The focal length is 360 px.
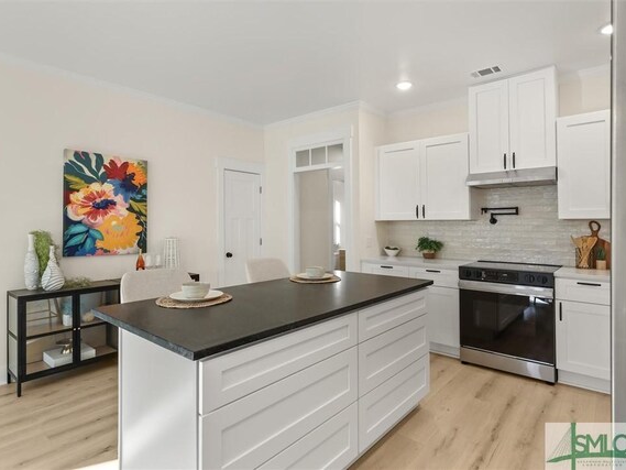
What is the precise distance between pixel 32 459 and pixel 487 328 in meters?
3.46

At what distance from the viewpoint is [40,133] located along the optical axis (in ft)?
10.5

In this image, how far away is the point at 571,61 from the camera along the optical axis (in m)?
3.24

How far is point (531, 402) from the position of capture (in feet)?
8.97

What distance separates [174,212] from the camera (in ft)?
13.7

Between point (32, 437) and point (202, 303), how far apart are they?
5.22ft

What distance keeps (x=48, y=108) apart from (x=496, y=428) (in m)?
4.38

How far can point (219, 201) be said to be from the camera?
183 inches

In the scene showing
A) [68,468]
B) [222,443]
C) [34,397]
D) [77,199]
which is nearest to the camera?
[222,443]

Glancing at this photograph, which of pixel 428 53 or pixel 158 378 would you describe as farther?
pixel 428 53

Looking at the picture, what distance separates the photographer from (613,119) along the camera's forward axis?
35 centimetres

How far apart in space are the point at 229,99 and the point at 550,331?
3900 millimetres

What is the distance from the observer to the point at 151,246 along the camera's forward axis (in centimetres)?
395

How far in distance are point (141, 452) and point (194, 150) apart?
11.6ft

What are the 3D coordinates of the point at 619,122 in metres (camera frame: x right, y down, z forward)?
(0.29, -0.11, 0.35)

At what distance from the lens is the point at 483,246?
4042 mm

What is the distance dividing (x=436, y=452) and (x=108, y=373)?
2.77 metres

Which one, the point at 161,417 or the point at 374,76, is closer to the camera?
the point at 161,417

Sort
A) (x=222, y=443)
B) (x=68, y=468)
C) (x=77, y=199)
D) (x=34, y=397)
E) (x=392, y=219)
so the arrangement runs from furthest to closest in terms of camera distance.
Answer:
(x=392, y=219) → (x=77, y=199) → (x=34, y=397) → (x=68, y=468) → (x=222, y=443)

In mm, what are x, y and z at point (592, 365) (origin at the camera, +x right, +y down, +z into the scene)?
(2186, 1025, 2894)

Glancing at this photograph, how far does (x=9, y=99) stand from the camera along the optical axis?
9.93 feet

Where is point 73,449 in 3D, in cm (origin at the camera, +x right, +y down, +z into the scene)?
(-142, 127, 213)

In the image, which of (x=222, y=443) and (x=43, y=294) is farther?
(x=43, y=294)
